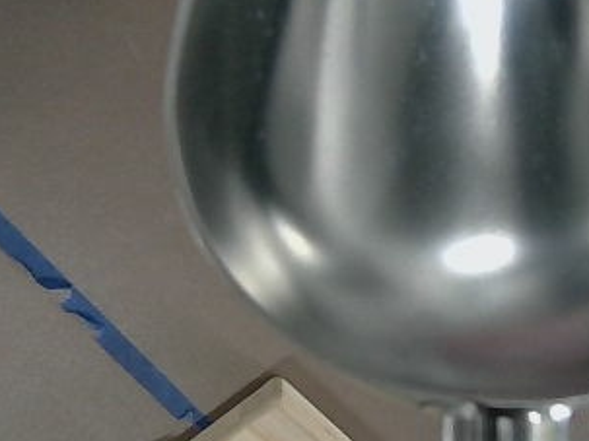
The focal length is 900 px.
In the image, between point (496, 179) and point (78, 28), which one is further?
point (78, 28)

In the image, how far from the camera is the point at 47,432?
1.244 feet

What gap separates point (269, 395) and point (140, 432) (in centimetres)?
5.9

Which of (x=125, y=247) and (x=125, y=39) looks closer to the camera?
(x=125, y=39)

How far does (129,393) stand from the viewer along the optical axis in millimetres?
372

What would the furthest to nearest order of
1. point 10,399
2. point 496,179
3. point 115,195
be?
1. point 10,399
2. point 115,195
3. point 496,179

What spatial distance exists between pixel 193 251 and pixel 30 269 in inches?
2.34

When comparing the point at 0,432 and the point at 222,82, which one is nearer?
the point at 222,82

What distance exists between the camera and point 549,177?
0.090 m

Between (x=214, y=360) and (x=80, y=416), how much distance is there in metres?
0.061

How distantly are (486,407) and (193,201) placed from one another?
0.149ft

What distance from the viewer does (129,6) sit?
31.1cm

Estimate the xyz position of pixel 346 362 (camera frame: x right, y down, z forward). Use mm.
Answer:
(6, 17, 106)

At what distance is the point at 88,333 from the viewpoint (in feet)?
1.182

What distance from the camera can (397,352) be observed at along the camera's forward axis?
100 mm

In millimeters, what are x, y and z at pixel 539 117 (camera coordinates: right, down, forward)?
(25, -10, 90)

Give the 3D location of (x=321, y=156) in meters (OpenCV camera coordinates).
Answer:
(0.003, -0.007, 0.097)

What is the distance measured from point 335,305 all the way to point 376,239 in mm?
11

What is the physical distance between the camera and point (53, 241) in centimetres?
34.4

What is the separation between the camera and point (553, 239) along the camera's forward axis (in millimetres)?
91

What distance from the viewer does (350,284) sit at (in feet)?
0.324

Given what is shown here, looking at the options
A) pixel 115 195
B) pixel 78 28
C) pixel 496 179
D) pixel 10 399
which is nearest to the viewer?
pixel 496 179

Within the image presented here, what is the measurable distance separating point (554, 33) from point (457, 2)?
0.40 inches
